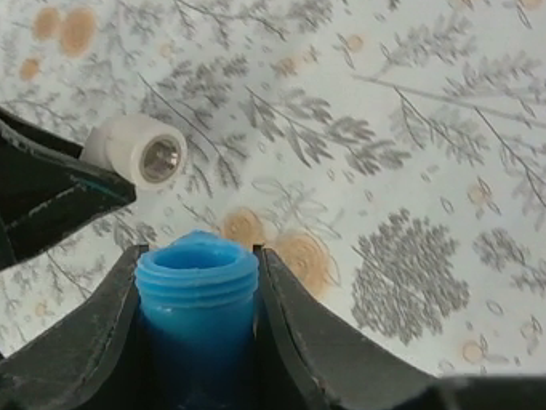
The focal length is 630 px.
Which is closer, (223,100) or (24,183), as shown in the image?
(24,183)

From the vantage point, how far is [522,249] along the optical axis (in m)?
0.291

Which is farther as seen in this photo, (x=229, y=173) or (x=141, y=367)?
(x=229, y=173)

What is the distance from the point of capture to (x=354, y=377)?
0.077 metres

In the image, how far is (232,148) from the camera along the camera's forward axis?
37.7 cm

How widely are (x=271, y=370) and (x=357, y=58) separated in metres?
0.274

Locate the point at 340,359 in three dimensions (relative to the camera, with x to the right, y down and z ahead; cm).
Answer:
(0.9, 2.0, 8.5)

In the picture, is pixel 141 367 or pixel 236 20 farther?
pixel 236 20

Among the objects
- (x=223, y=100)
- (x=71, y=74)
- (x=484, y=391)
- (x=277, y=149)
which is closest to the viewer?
(x=484, y=391)

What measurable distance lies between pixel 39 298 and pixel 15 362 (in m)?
0.384

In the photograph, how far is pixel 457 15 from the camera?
1.061ft

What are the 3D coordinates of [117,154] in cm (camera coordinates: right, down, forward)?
(-8.7, -2.8, 34.5)

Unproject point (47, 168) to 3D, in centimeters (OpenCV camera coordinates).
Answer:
(-11.6, -1.8, 31.2)

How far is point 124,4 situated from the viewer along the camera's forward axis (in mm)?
445

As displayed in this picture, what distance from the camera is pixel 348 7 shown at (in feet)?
1.163

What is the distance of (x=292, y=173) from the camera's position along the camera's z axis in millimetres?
354

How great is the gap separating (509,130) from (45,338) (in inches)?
10.30

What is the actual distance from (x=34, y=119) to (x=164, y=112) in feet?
0.430

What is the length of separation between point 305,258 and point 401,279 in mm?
53

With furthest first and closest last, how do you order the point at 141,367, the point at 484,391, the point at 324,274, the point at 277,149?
1. the point at 277,149
2. the point at 324,274
3. the point at 141,367
4. the point at 484,391

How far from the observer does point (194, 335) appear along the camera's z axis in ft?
0.345

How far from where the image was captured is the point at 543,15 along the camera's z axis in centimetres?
30.3

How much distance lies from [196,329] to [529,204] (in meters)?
0.229
